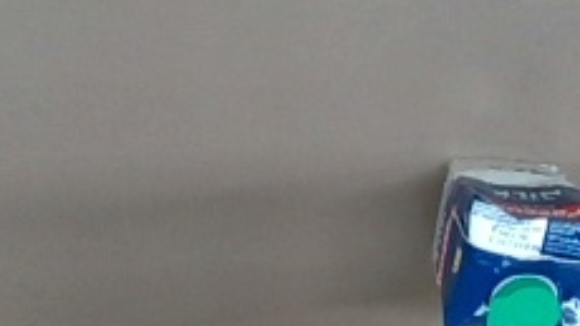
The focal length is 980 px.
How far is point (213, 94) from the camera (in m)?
0.642
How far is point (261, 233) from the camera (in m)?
0.664
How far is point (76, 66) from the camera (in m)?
0.641
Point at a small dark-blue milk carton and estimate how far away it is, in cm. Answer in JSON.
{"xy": [518, 243], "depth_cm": 45.1}
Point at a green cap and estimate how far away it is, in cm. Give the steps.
Location: (525, 307)
Opposite edges: (490, 309), (558, 309)
Apparent size = 558 - 490 = 68 px
Physical size ≈ 3.2 cm
Distance from the camera = focal length · physical size / apparent size = 980 · 3.2 / 68 = 46.1 cm
